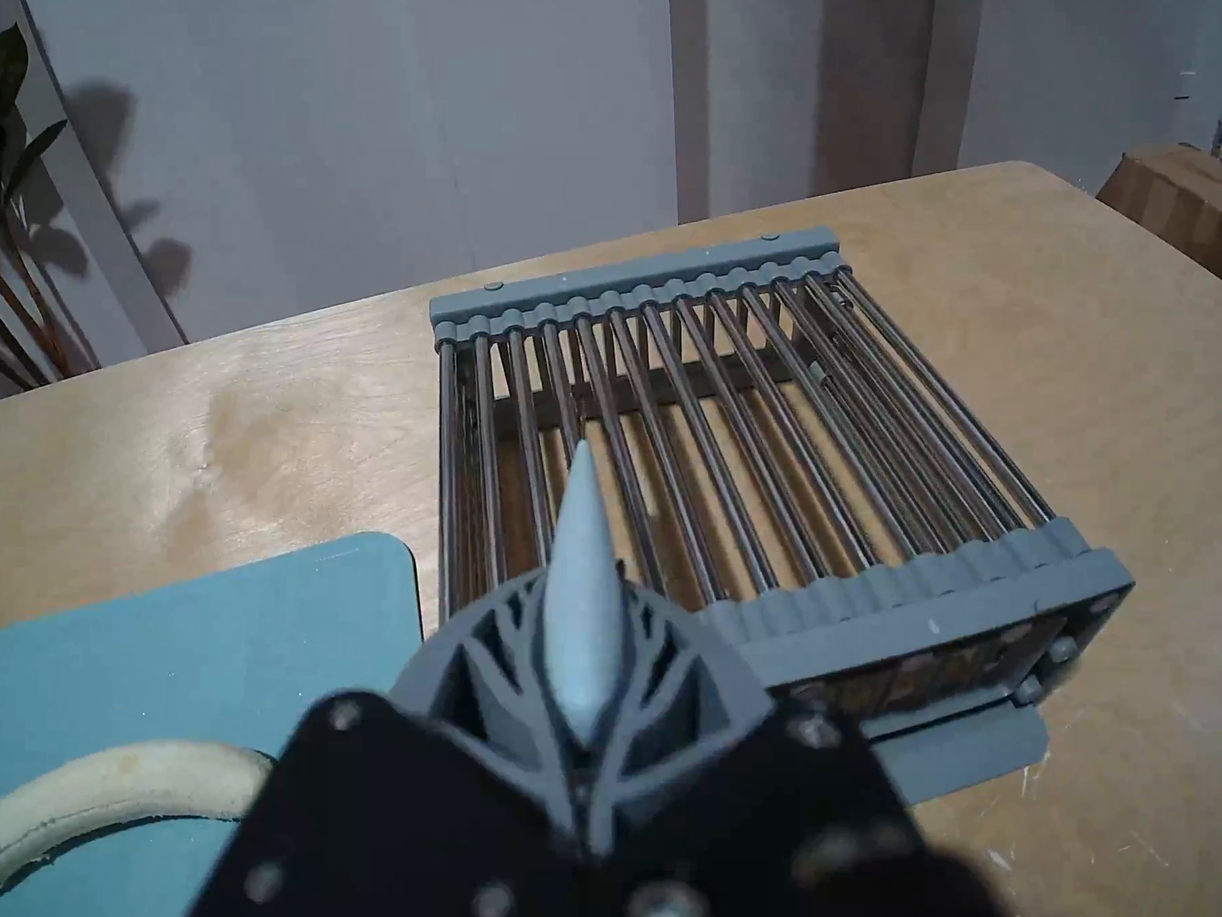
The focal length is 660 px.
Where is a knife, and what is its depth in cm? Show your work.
Pixel: (581, 595)
Endpoints: (543, 593), (623, 592)
Size in pixels = √((623 - 543)² + (593 - 592)²) = 80 px
True size ≈ 1.3 cm
Depth = focal length × true size / size in pixels = 660 × 1.3 / 80 = 10.7 cm
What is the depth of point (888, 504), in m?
0.205
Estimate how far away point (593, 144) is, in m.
1.440
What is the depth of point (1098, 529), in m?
0.286
